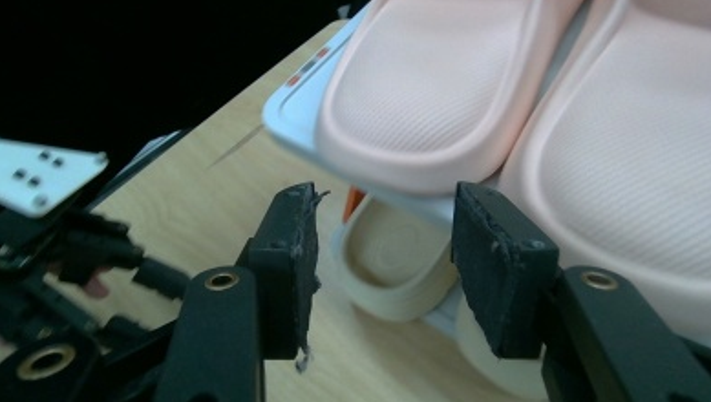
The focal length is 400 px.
Of the point at x=618, y=395 and the point at x=421, y=227, the more remote from the camera is the point at x=421, y=227.
Judging by eye, the point at x=282, y=222 is 83 millimeters from the camera.
The range from the camera to the point at x=684, y=311 is 128 millimeters.
Taking depth into account, the point at x=331, y=289 and the point at x=170, y=176 are 243 millimeters apart.
